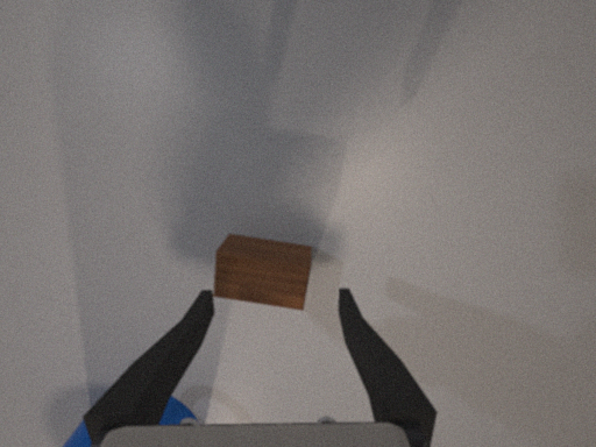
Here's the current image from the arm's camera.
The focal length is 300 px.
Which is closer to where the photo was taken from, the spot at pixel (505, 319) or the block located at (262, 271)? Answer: the block located at (262, 271)
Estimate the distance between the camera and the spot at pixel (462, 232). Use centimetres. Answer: 17.7cm
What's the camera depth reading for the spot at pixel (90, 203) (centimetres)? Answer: 18.3cm
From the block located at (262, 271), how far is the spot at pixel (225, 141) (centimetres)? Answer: 7.4cm
